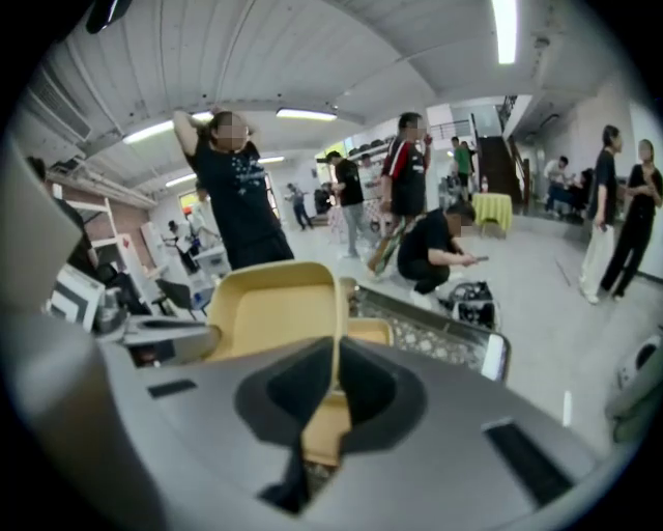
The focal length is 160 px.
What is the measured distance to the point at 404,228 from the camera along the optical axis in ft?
4.471

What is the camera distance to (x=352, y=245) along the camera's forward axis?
2429 millimetres

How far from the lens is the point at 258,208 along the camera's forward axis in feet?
2.248

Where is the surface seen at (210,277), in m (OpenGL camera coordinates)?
(-1.507, -0.203, -1.549)

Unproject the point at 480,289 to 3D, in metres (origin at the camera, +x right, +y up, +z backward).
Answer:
(1.157, -0.238, -0.980)

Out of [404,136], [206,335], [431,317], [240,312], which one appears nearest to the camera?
[206,335]

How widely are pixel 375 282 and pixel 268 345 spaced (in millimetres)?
1684

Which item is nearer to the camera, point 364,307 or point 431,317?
point 431,317

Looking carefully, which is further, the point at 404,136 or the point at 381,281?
the point at 381,281

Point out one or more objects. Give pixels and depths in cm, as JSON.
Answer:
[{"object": "table", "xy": [210, 255], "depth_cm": 135.1}]

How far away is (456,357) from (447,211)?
1.017m

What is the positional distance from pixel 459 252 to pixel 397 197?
698 millimetres

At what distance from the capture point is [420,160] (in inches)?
44.11

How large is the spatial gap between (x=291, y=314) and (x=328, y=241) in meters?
3.398

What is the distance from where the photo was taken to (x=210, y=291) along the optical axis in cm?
134.1

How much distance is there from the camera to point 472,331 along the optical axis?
0.286 meters

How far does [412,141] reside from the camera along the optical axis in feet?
3.464

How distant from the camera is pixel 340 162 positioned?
1840mm
